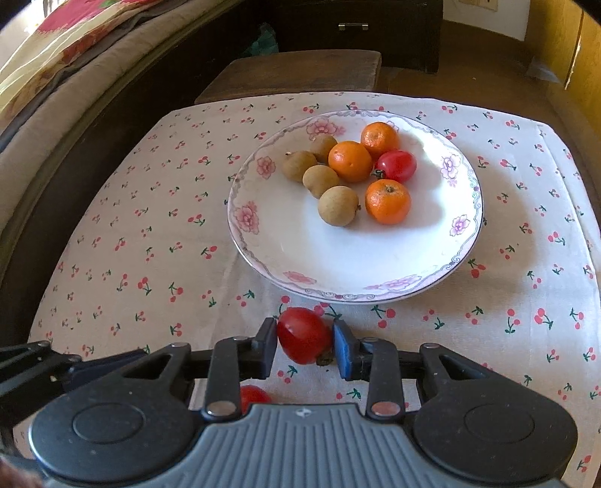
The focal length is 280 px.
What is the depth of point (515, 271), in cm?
16.4
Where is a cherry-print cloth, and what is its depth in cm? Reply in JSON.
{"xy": [150, 233], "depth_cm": 24.7}
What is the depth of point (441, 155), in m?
0.20
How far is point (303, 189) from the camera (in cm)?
22.7
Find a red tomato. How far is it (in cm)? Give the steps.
Location: (303, 335)
Edge pixels: (284, 311), (320, 355)
Size in the image = √((320 − 284)² + (355 − 311)²) = 57 px
Real size ≈ 2.9 cm
Distance = focal length × real size / size in the image = 280 × 2.9 / 57 = 14.2 cm
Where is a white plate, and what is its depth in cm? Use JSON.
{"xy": [263, 240], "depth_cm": 19.7}
